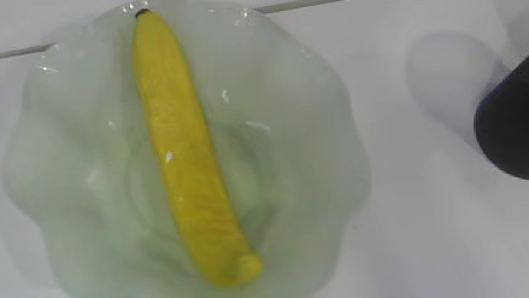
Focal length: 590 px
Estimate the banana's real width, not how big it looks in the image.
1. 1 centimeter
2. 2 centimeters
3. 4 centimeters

3. 4 centimeters

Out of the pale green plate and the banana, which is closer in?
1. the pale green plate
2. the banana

2. the banana

